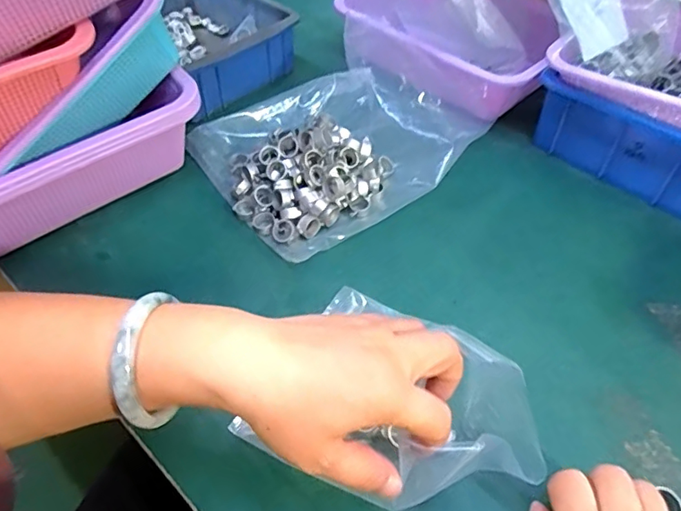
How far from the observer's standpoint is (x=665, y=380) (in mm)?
377

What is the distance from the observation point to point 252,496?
332 mm

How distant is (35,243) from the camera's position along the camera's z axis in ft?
1.52

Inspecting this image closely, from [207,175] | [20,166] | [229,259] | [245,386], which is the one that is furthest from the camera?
[207,175]

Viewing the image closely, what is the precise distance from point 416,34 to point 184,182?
0.29m

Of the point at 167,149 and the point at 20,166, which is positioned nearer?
the point at 20,166

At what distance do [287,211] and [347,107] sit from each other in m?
0.16

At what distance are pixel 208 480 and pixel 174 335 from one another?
14.2 centimetres

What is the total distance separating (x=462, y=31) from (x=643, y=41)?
17.3 centimetres

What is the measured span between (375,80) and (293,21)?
136mm

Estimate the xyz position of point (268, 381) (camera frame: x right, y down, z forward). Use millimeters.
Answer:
(-33, 58, 236)

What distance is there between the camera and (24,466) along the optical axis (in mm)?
514

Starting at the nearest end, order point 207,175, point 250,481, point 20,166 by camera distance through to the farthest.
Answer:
point 250,481 < point 20,166 < point 207,175

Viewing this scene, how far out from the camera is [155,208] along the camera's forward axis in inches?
19.39

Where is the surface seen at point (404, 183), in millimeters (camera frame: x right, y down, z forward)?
(64, -72, 516)

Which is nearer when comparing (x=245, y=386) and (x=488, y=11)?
(x=245, y=386)

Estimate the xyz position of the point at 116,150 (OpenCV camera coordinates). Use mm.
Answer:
(-187, -88, 428)

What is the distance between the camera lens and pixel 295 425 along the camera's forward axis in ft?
0.79

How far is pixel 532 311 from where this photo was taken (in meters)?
0.42

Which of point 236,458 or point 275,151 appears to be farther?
point 275,151

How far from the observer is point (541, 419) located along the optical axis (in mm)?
360

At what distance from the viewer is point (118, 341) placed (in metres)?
0.24

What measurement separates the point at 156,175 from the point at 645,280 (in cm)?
45.6
